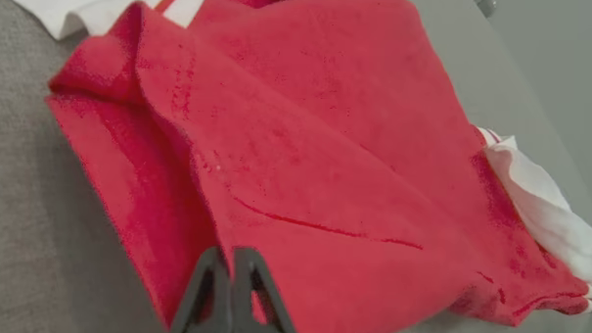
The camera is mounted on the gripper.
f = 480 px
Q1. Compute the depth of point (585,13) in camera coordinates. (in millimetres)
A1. 1064 mm

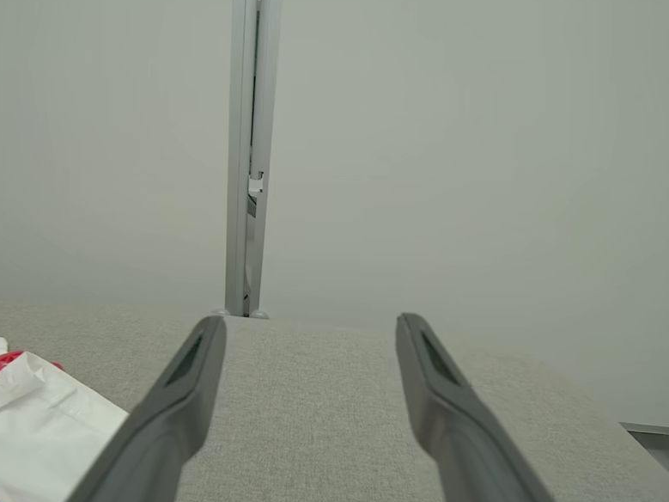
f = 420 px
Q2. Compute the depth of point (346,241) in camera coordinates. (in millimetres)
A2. 752 mm

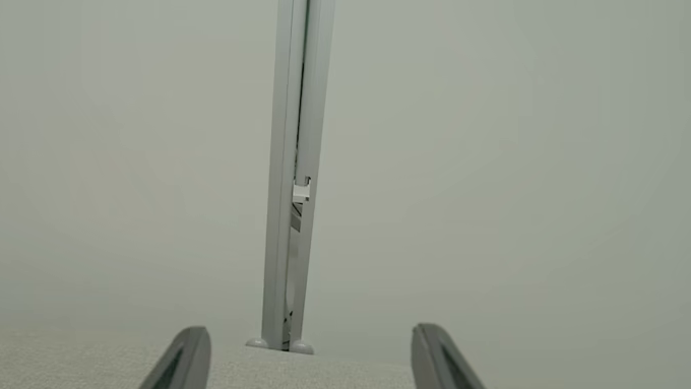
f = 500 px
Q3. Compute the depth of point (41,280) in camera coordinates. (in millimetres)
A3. 732 mm

